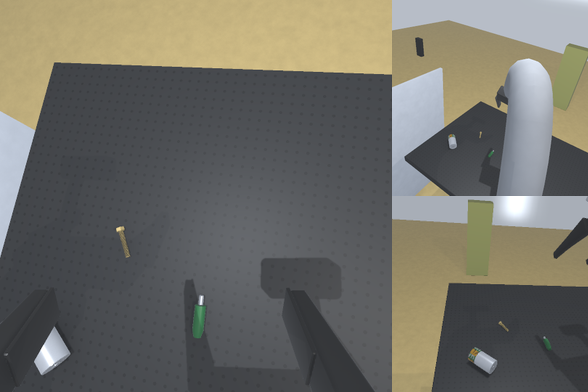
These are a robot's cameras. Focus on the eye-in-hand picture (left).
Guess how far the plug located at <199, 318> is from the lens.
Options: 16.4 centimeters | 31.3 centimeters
31.3 centimeters
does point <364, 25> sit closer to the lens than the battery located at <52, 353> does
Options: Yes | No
No
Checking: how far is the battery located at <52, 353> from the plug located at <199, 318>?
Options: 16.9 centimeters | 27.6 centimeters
16.9 centimeters
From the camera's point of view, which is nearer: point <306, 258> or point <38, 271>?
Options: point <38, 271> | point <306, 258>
point <306, 258>
